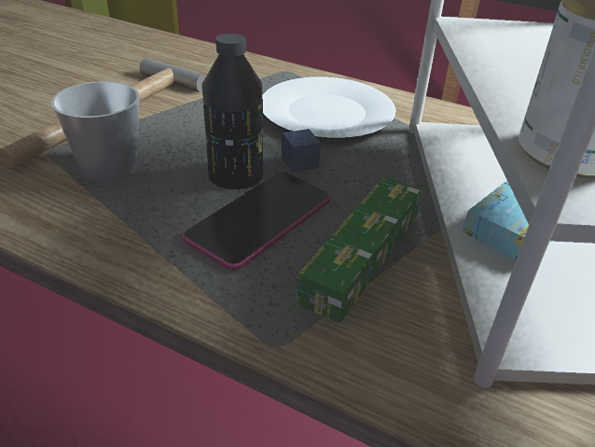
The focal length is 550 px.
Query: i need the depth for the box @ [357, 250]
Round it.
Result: 49 cm
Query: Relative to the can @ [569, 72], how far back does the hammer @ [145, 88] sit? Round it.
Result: 44 cm
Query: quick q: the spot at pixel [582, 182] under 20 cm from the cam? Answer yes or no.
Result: No
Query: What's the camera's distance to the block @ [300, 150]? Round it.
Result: 65 cm
